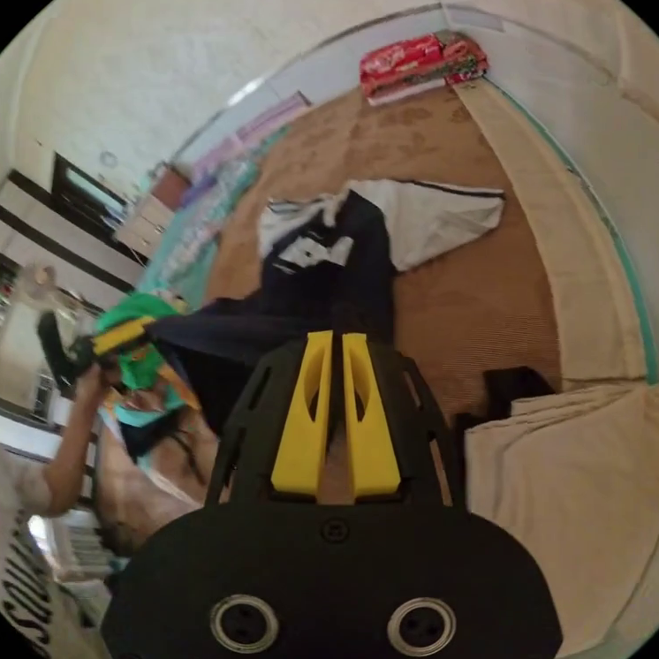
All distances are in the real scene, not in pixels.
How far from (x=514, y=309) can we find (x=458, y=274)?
11.4 cm

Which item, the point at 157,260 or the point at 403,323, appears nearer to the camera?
the point at 403,323

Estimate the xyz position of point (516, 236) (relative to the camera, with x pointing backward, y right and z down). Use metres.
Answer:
(-0.357, 0.335, -0.171)

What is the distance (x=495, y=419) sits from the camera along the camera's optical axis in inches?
10.45

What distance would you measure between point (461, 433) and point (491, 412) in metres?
0.049

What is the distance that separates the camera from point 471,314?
35.6 cm

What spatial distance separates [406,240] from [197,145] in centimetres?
235.4

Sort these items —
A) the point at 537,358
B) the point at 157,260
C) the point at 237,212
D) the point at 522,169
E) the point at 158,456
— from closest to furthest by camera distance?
the point at 537,358
the point at 522,169
the point at 158,456
the point at 237,212
the point at 157,260

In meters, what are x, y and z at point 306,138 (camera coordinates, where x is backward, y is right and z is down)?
(-1.063, -0.118, -0.978)

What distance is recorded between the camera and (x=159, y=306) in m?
0.872

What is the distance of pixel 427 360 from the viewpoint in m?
0.368

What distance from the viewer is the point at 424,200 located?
47.0 cm

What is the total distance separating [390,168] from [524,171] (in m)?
0.358

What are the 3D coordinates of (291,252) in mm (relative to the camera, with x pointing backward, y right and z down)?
(-577, -90, -185)

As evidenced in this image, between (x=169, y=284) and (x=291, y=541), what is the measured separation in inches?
55.27

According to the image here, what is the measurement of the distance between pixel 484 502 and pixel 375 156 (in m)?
0.875

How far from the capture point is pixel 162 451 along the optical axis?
2.061 ft

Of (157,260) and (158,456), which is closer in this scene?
(158,456)

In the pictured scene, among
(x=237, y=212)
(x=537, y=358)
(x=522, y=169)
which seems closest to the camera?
(x=537, y=358)

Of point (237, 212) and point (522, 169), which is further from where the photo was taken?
point (237, 212)

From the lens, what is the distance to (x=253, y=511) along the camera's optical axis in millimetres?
47

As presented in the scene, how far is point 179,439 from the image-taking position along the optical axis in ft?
1.983

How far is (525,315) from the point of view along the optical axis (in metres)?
0.309
